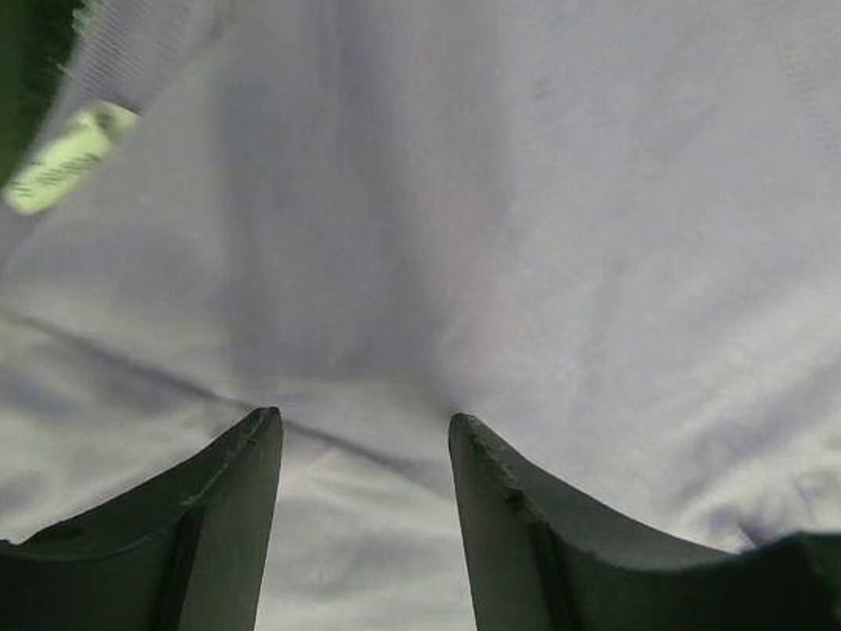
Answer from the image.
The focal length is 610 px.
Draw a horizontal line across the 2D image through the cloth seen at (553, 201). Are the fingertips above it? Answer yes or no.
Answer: no
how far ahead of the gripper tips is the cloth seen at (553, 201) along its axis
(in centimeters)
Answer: 3.5
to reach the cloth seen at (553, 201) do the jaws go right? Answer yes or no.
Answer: yes
